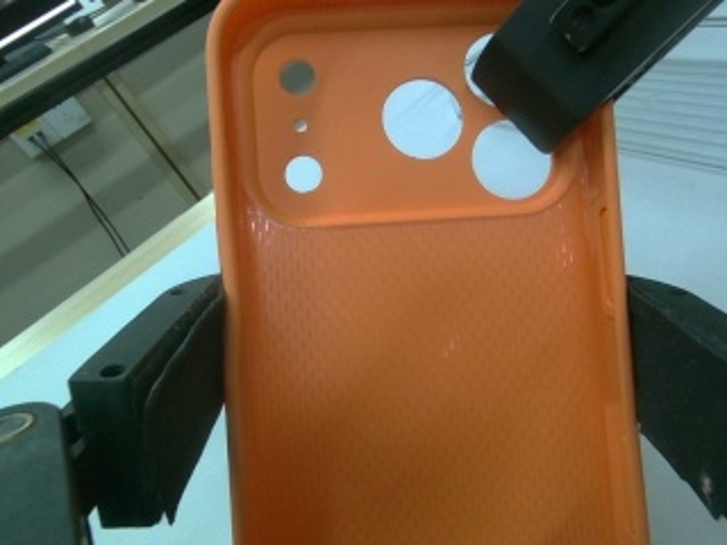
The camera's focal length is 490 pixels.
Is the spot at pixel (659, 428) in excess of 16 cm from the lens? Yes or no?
no

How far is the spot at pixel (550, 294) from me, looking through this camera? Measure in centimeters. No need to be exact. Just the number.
9

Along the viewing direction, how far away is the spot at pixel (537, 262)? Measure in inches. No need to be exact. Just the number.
4

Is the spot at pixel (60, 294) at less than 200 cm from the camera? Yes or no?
yes

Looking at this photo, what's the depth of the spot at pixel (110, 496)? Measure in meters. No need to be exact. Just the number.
0.06

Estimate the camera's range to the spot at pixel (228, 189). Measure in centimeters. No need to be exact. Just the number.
9

